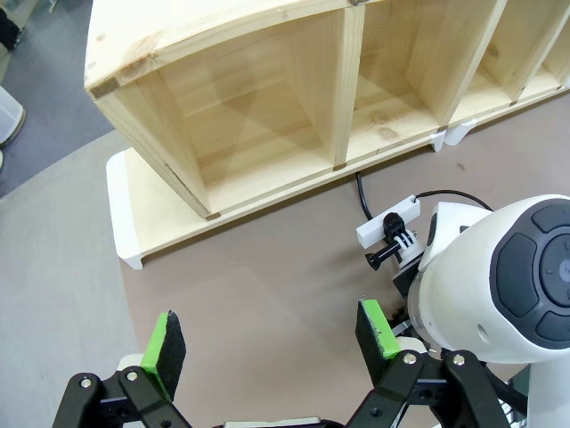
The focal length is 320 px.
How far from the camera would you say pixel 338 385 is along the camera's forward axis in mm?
409

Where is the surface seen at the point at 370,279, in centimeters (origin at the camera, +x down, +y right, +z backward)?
(8.8, 12.4, -45.4)

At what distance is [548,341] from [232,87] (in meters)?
0.499

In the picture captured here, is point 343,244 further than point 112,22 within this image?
Yes

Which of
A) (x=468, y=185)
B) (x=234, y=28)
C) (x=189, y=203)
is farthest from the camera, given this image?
(x=468, y=185)

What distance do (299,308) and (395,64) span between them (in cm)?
43.2

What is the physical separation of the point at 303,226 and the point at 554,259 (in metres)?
0.397

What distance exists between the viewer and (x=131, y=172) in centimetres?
49.9

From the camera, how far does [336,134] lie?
1.232ft

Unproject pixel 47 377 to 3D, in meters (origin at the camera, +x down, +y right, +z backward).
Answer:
(0.840, -1.255, -1.227)

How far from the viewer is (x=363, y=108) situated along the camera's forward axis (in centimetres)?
47.1

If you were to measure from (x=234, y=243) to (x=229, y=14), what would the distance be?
1.166 ft

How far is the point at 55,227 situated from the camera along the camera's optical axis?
151.6 cm

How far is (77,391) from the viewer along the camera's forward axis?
78 millimetres

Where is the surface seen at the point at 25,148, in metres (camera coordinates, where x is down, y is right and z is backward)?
(-0.498, -1.840, -1.725)

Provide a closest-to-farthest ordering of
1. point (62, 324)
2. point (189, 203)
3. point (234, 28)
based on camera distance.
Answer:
point (234, 28) < point (189, 203) < point (62, 324)

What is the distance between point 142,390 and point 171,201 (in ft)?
1.371

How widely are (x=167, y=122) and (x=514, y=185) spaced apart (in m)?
0.567

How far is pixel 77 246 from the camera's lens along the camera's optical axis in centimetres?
145.7

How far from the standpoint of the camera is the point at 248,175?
0.453m

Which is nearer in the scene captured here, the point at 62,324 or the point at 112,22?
the point at 112,22

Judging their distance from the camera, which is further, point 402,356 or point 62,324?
point 62,324

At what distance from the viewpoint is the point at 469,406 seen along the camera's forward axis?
7.0 cm
